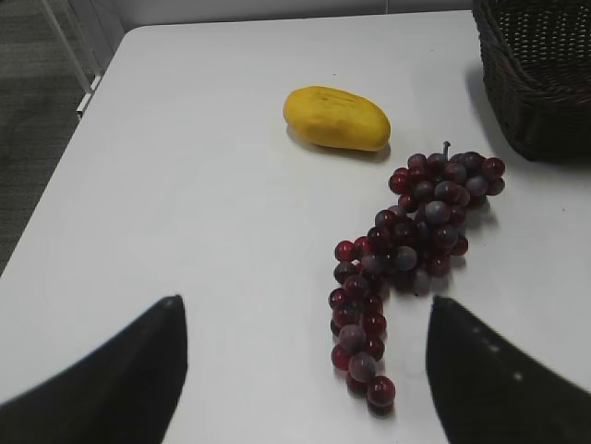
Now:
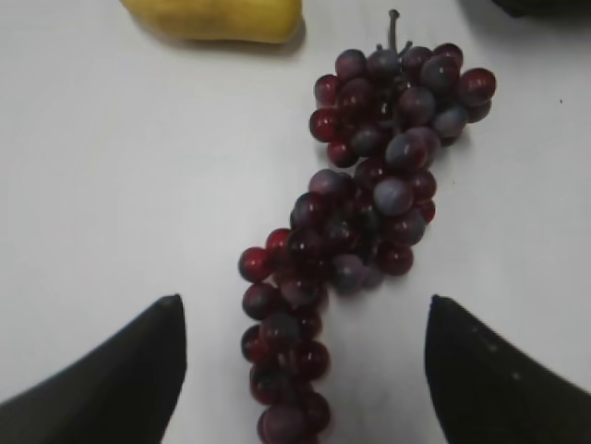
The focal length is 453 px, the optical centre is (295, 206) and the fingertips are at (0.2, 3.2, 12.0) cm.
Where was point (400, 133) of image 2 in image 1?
[443, 181]
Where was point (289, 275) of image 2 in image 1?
[367, 253]
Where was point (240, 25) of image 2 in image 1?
[353, 137]
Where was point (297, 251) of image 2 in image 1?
[374, 237]
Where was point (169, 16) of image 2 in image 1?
[315, 126]
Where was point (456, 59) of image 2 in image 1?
[481, 156]
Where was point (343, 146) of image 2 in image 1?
[409, 198]
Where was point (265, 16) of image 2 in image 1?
[368, 132]
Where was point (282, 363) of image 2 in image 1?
[355, 306]
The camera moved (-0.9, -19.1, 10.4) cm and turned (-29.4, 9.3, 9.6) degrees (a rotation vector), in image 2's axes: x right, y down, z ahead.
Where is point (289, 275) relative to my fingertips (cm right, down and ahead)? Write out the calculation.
Same point in image 1: (367, 253)
Lens distortion: small
Corrected for the turn = (367, 253) rotated by (29.4, -9.3, -9.6) degrees = (281, 3)
Disparity in y = 3 - 275 = -272 px
Pixels from centre = 3 - 206 = -203 px
Depth = (focal length · move down - pixels from centre · move ahead) / disparity = (453 · (-19.1) - (-203) · 10.4) / (-272) = (-8652.3 - (-2111.2)) / (-272) = -6541.1 / (-272) = 24.0 cm
Right of the camera = (x - centre x) · depth / focal length = (289 - 295) · 24.0 / 453 = -0.3 cm
Down from the camera = (y - centre y) · depth / focal length = (275 - 206) · 24.0 / 453 = 3.7 cm
From the fingertips = (right, down, depth) - fingertips = (-0.3, 3.7, 24.0) - (0.2, 3.2, 12.0) = (-0.5, 0.5, 12.0) cm
Between the fingers? no
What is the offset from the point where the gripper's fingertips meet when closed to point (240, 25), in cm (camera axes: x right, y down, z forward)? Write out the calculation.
Same point in image 1: (353, 137)
Lens distortion: small
Corrected for the turn = (353, 137) rotated by (29.4, -9.3, -9.6) degrees = (244, -152)
Disparity in y = -152 - 25 = -177 px
Pixels from centre = -152 - 206 = -358 px
Depth = (focal length · move down - pixels from centre · move ahead) / disparity = (453 · (-19.1) - (-358) · 10.4) / (-177) = (-8652.3 - (-3723.2)) / (-177) = -4929.1 / (-177) = 27.8 cm
Right of the camera = (x - centre x) · depth / focal length = (240 - 295) · 27.8 / 453 = -3.4 cm
Down from the camera = (y - centre y) · depth / focal length = (25 - 206) · 27.8 / 453 = -11.1 cm
From the fingertips = (right, down, depth) - fingertips = (-3.4, -11.1, 27.8) - (0.2, 3.2, 12.0) = (-3.6, -14.3, 15.8) cm
Between the fingers? no
